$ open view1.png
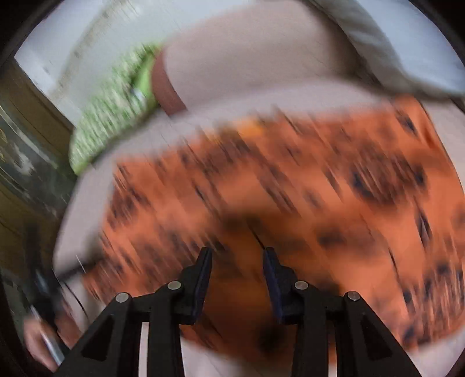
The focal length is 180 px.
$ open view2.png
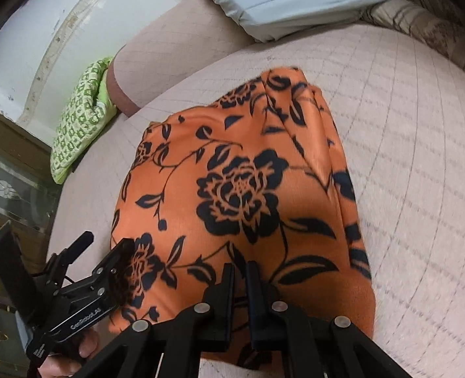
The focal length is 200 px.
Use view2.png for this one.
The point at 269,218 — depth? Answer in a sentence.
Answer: Its depth is about 11.0 cm.
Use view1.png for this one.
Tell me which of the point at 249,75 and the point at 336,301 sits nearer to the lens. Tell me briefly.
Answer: the point at 336,301
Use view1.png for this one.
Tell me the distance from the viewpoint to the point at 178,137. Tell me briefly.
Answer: 33.4 cm from the camera.
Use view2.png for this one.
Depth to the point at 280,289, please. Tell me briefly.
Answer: 8.9 cm or so.
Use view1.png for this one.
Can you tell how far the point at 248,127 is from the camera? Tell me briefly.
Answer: Around 23.5 cm.
